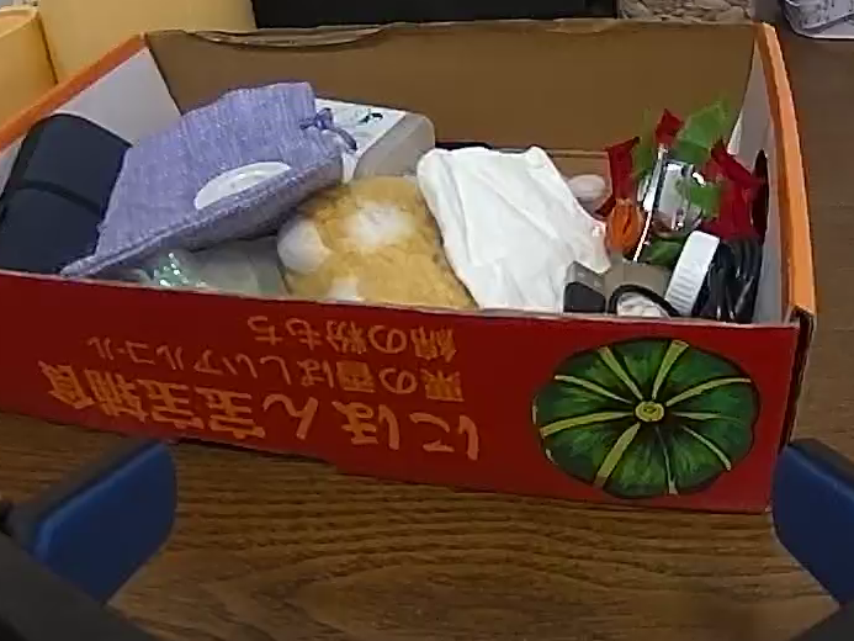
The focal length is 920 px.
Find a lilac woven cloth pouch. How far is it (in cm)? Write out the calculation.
Location: (169, 181)
Endpoints: (96, 242), (329, 118)
Apparent span = sqrt((329 - 96)^2 + (242 - 118)^2) = 264 px
Actual span ≈ 10.3 cm
Depth = focal length * actual span / apparent span = 920 * 10.3 / 264 = 35.9 cm
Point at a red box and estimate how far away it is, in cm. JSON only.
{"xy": [409, 393], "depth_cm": 24.8}
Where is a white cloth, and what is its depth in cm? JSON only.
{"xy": [512, 221], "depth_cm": 29.1}
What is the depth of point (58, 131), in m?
0.38
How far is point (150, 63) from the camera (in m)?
0.47
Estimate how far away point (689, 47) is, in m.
0.41
